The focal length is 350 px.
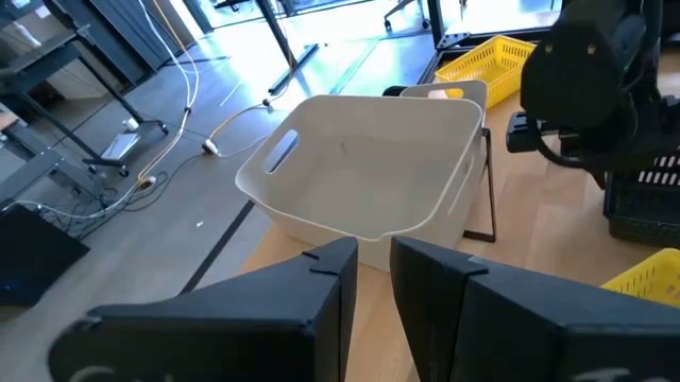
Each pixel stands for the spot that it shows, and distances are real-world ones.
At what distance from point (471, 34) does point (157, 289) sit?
1.681m

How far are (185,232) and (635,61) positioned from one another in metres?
1.972

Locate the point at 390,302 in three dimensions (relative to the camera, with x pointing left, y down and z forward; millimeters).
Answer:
(-61, 138, 437)

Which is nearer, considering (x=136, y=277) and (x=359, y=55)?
(x=136, y=277)

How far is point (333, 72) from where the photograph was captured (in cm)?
257.2

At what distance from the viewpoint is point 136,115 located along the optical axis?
2.849m

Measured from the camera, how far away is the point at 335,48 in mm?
2880

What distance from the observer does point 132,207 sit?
7.403ft

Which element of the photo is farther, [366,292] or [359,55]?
[359,55]

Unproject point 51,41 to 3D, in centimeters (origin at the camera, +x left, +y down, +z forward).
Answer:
(198.0, -103.8, 231.0)

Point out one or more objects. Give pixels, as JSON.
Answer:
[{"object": "white basket", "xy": [367, 170]}]

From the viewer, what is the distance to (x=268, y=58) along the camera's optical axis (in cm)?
321.3

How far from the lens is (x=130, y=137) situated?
2.779m

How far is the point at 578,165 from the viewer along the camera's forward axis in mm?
312

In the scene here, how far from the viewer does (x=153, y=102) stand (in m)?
3.378

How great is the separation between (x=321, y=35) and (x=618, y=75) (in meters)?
3.280

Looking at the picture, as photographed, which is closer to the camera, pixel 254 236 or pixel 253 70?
pixel 254 236

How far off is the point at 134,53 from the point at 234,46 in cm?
112.9
